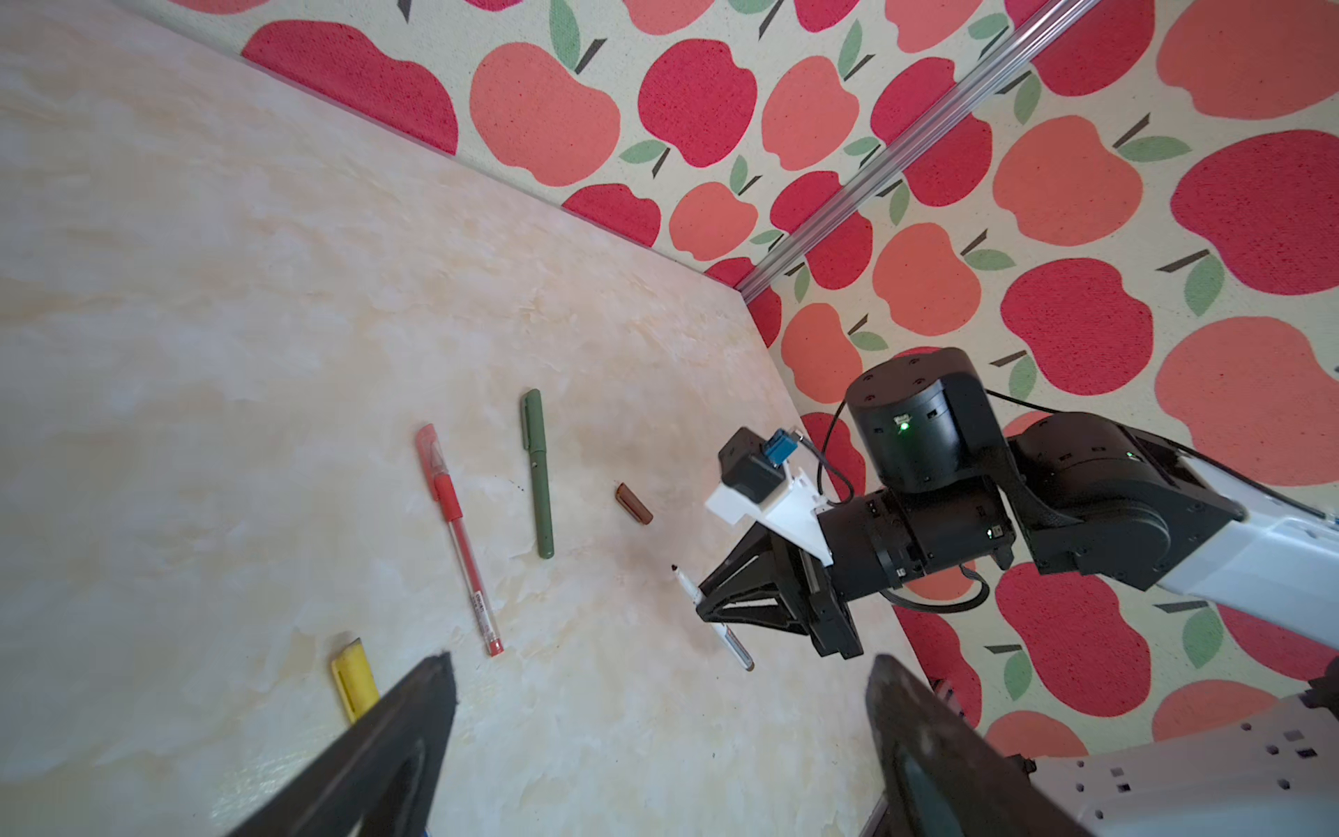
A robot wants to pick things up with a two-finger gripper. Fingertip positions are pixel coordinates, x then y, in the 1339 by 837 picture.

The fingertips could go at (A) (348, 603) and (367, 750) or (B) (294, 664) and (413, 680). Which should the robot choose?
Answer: A

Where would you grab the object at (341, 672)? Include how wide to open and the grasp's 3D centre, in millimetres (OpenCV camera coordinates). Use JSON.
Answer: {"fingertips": [[315, 622], [392, 725]], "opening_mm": 63, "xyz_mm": [-157, 126, 239]}

